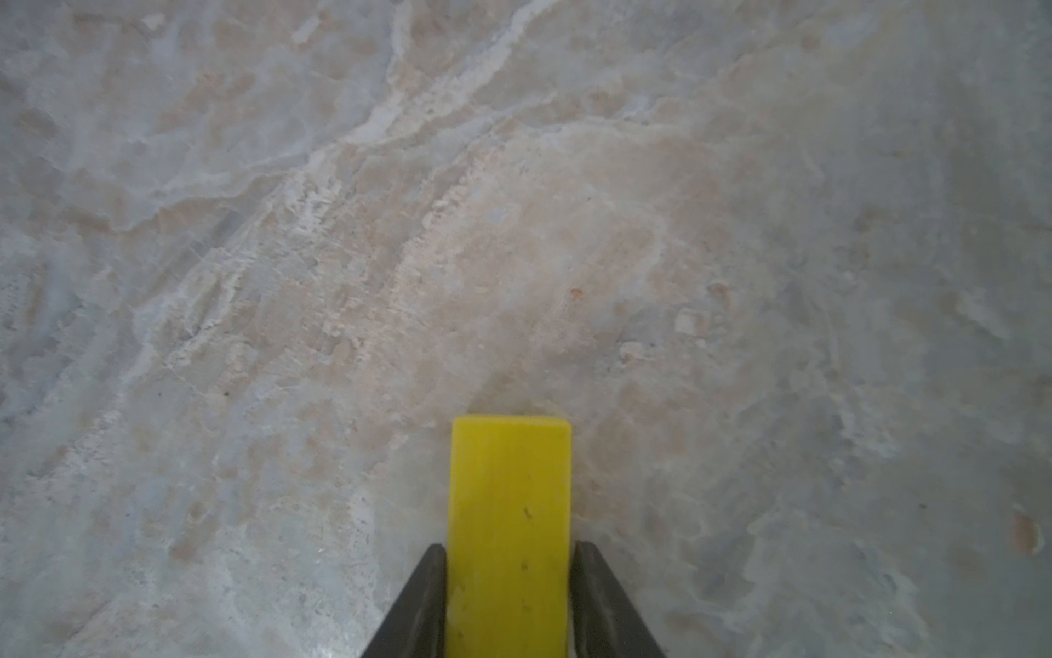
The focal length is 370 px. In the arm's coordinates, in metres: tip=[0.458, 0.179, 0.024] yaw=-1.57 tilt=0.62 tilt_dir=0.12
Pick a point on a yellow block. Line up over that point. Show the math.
Yellow block: pixel (510, 484)
Where the gripper would land: (512, 559)
Error right in the image ≈ 0.001 m
Error up in the image ≈ 0.020 m
Image right, in the arm's axes = (cos(yaw), sin(yaw)) = (cos(-1.57), sin(-1.57)) = (0.001, -1.000)
Image up, in the arm's axes = (-sin(yaw), cos(yaw)) = (1.000, 0.001)
Move = error right * image right + error up * image up = 0.001 * (0.001, -1.000) + 0.020 * (1.000, 0.001) = (0.020, -0.001) m
New position = tip + move = (0.458, 0.179) + (0.020, -0.001) = (0.478, 0.178) m
Length of the move = sqrt(0.020^2 + (-0.001)^2) = 0.02002 m
Lined up to begin with (within 0.02 m)? 0.02002 >= 0.02, so no
